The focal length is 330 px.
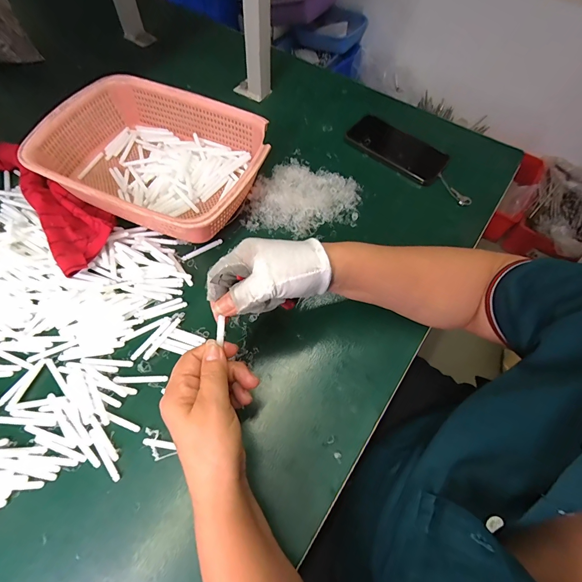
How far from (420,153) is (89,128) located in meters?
0.51

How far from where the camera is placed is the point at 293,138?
56.0 cm

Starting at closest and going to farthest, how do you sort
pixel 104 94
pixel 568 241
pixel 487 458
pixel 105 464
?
1. pixel 487 458
2. pixel 105 464
3. pixel 104 94
4. pixel 568 241

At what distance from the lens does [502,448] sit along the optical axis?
0.22m

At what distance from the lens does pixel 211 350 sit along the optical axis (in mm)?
289

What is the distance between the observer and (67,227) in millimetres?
417

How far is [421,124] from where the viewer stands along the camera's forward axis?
563 millimetres

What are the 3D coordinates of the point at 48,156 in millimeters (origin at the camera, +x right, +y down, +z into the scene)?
(-329, -182, 438)

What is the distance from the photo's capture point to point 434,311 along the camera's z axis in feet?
1.19

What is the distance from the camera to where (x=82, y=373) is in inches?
14.17

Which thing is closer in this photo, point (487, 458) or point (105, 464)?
point (487, 458)

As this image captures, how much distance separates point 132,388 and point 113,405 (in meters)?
0.03

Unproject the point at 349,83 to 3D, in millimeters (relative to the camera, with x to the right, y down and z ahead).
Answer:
(107, -379, 609)

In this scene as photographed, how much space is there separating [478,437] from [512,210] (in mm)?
1382

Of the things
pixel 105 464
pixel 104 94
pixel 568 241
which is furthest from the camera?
pixel 568 241

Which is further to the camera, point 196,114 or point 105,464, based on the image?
point 196,114

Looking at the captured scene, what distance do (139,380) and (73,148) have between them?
1.180 feet

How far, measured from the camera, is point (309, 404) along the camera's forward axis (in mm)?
360

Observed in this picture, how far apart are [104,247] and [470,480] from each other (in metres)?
0.46

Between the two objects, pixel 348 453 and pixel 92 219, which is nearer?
pixel 348 453

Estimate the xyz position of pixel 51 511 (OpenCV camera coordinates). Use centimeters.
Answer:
(-22.8, 21.0, 30.2)

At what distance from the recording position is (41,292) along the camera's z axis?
39.8cm

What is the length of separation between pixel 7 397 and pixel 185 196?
316mm
